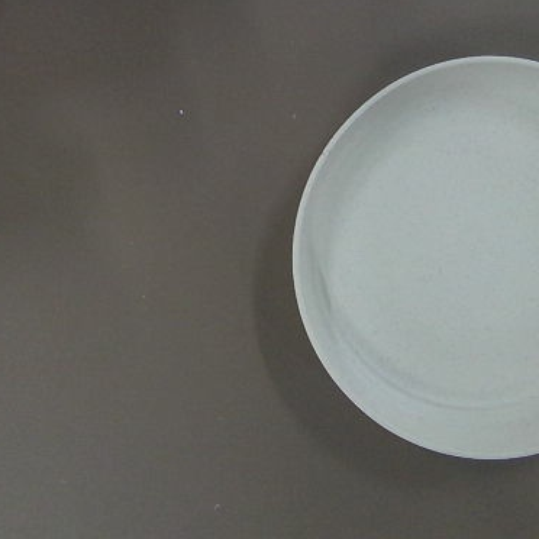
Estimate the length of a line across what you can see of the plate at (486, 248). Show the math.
Real span ≈ 20.7 cm
Opposite edges: (485, 57), (485, 457)
Span in the image = 457 - 57 = 400 px
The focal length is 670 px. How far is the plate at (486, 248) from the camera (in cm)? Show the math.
Distance from the camera = focal length × real span / span in the image = 670 × 20.7 / 400 = 34.7 cm
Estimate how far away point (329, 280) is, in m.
0.357
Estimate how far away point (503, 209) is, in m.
0.360
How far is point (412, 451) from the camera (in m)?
0.361
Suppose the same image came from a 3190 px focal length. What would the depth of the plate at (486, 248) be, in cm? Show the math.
Distance from the camera = focal length × real span / span in the image = 3190 × 20.7 / 400 = 165.1 cm
